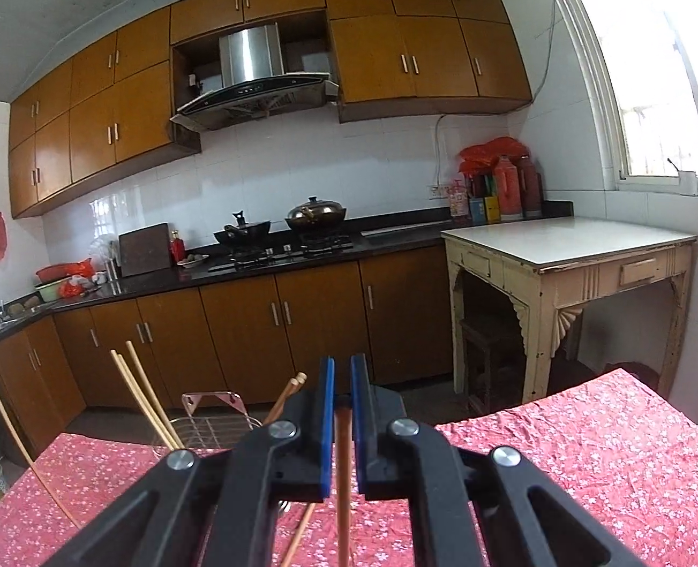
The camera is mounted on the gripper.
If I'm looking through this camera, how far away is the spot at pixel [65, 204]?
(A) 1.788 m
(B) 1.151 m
A
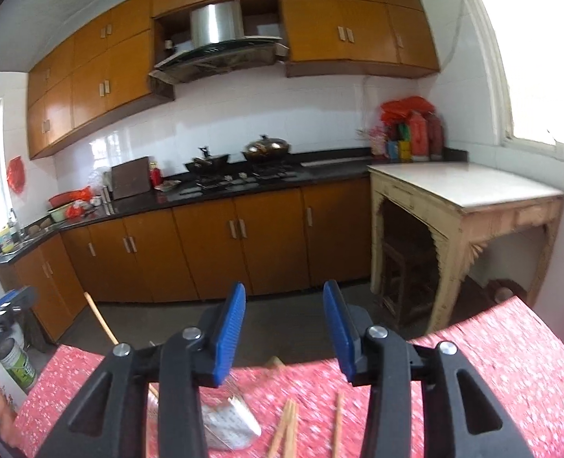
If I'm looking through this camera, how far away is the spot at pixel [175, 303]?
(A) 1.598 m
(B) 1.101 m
A
